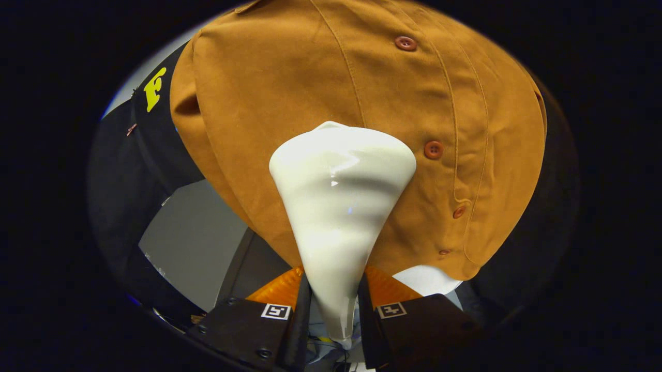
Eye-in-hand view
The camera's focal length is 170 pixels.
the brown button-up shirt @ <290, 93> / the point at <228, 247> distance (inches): 11
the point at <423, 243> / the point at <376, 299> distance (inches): 4
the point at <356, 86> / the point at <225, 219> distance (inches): 12
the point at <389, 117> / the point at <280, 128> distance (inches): 3
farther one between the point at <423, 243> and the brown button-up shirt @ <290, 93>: point at <423, 243>
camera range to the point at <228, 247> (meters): 0.23
